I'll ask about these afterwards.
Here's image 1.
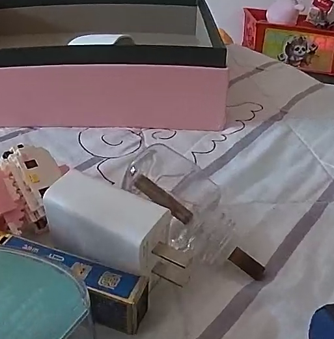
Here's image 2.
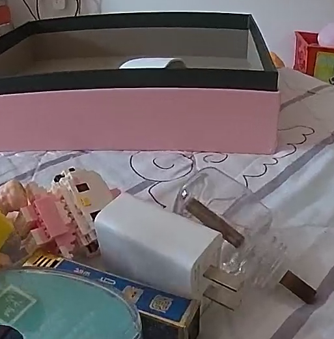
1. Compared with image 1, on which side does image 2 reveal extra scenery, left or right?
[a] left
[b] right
a
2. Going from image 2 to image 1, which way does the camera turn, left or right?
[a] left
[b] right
b
